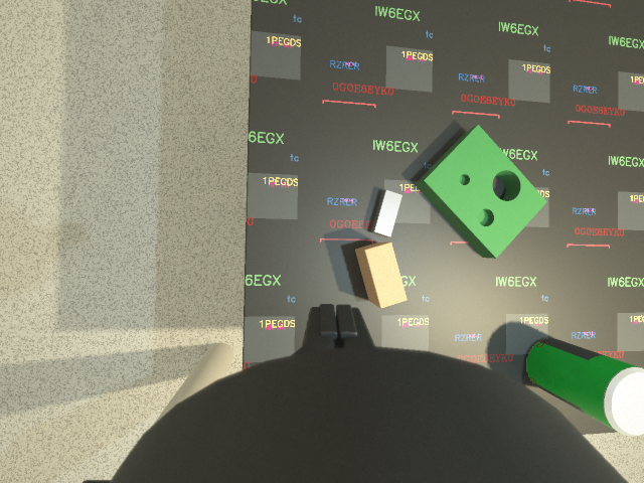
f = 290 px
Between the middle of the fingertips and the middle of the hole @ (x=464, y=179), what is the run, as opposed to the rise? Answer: ~24 centimetres.
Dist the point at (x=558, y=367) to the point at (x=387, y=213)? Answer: ~29 centimetres.
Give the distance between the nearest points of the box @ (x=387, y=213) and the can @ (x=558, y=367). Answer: ~26 centimetres.
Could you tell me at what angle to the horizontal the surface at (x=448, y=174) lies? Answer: ~0°.
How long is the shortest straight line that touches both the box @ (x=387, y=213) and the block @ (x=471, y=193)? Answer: ~3 centimetres.
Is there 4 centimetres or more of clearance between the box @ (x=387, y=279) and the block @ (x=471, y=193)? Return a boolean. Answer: True
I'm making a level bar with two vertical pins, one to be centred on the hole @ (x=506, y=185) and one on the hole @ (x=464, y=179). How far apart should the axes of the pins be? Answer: ~6 centimetres.
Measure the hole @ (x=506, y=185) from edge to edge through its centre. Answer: ~4 centimetres.
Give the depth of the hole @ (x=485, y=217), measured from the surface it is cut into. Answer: ~1 centimetre.
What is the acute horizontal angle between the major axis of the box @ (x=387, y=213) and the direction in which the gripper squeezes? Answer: ~75°.
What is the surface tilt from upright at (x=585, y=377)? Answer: ~0°.
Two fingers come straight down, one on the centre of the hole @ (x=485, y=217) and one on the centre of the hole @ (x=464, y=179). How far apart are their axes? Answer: ~6 centimetres.
